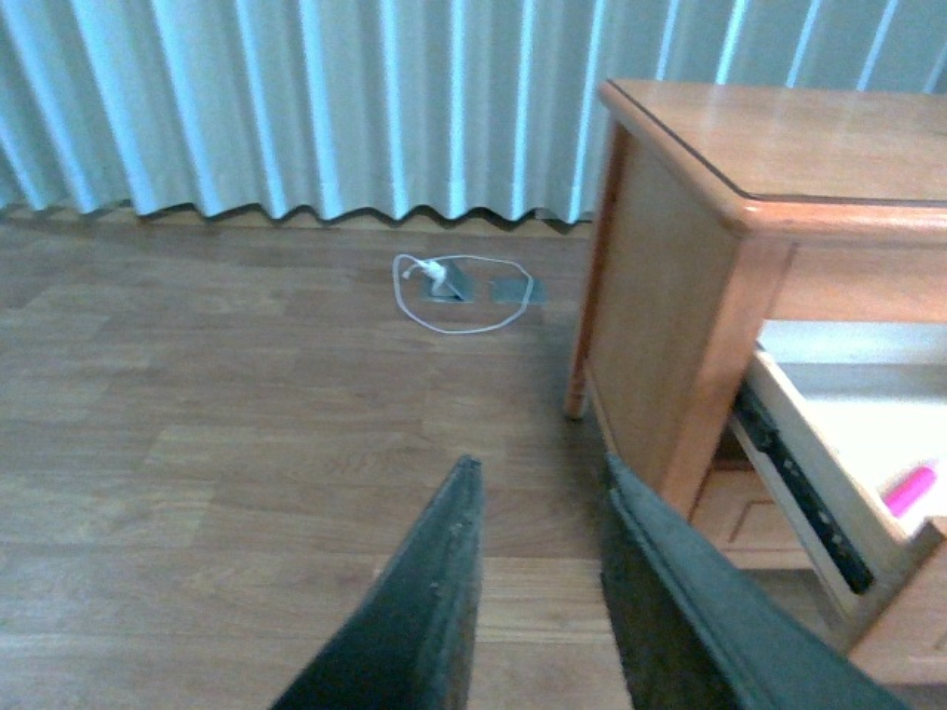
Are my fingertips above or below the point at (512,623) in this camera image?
above
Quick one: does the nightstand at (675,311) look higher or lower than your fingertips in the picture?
higher
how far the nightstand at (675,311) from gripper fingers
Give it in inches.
17.2 inches
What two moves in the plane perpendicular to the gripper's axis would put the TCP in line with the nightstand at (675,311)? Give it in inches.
right 6.4 inches / down 5.7 inches
